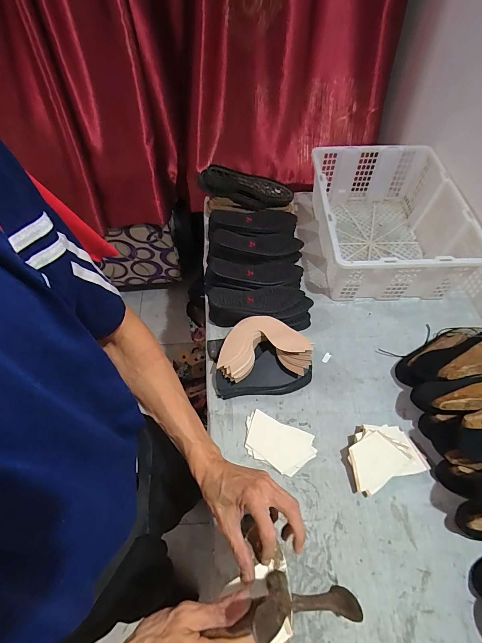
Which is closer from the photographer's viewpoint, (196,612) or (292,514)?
(196,612)

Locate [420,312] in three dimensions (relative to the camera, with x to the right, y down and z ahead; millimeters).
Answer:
(453, -22, 831)

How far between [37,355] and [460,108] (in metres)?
1.318

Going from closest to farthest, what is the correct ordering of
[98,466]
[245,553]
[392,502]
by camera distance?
[98,466], [245,553], [392,502]

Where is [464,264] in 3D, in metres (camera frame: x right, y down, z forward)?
(0.480, -0.120, 0.712)

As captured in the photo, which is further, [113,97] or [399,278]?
[113,97]

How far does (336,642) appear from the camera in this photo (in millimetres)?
475

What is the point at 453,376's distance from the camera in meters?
0.602

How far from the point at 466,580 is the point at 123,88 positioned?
147.7cm

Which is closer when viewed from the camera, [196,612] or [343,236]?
[196,612]

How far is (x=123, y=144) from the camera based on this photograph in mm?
1161

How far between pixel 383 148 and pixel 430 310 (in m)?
0.485

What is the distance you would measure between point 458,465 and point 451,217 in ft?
1.952

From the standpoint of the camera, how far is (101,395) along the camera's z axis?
1.038 ft

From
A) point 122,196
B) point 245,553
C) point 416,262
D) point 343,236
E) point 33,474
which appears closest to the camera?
point 33,474

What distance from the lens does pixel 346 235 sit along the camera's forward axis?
3.215 ft

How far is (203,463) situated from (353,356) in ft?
1.538

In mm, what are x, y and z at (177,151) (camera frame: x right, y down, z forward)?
(-247, -649, 1268)

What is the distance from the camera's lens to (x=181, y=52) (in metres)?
1.062

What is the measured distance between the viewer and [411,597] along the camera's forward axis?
0.510 metres

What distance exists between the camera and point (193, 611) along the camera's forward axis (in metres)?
0.299

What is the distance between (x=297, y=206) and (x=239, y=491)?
910 mm

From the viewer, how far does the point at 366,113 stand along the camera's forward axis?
1.071 m
